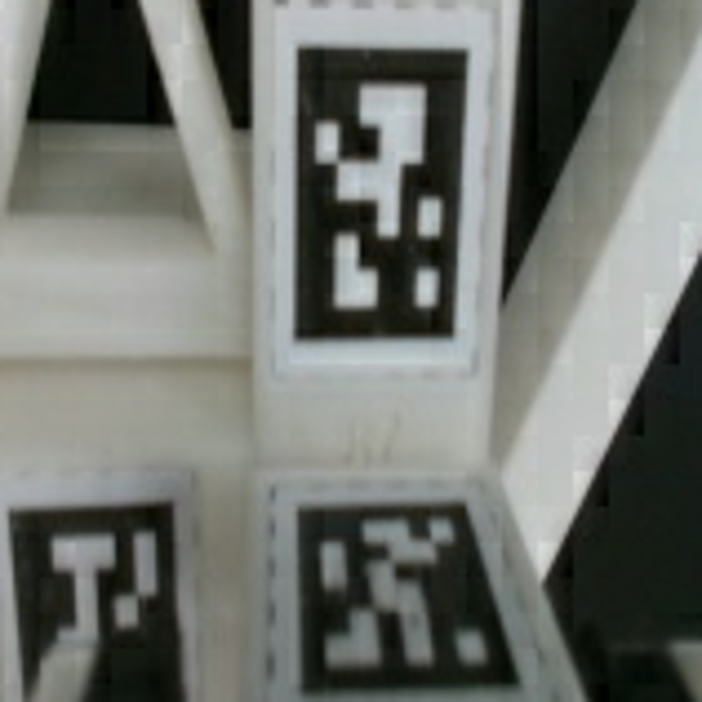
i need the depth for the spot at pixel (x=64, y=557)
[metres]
0.089 meters

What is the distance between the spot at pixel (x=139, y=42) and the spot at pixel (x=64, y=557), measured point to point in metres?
0.085 meters

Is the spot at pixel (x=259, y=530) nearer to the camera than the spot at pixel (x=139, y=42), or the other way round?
The spot at pixel (x=259, y=530)

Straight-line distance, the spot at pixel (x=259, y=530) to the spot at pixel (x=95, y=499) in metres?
0.027 meters

